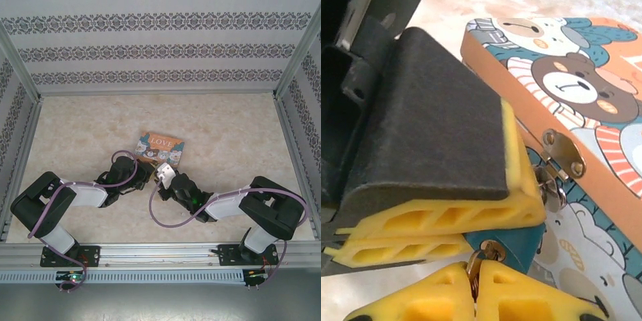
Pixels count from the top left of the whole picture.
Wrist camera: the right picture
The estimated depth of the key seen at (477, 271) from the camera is 3.3 inches.
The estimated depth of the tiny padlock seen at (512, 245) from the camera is 3.9 inches.
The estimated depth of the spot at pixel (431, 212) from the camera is 2.9 inches.
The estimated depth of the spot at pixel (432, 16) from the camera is 13.4 inches.
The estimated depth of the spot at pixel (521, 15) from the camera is 14.4 inches.
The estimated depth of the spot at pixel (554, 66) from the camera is 5.7 inches.
